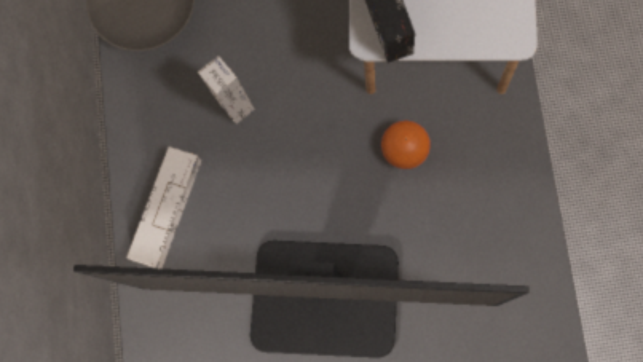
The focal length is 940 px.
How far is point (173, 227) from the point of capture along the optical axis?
4.863 ft

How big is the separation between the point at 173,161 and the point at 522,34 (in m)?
0.571

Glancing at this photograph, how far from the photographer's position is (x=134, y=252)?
1.464 meters

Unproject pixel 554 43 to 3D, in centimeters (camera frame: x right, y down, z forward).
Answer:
(62.1, -36.5, 245.8)

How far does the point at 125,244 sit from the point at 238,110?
273 millimetres

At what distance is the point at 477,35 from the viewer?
4.282ft

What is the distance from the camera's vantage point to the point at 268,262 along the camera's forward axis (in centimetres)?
147.6

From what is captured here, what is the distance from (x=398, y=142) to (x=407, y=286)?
41.5 centimetres

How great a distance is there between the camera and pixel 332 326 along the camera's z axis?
1.452 metres

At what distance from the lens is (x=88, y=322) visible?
2.220 m

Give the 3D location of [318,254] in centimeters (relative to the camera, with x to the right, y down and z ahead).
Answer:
(-0.4, 11.3, 147.2)

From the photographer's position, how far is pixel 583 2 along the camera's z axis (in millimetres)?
2472

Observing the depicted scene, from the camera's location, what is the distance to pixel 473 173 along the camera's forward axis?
1487mm
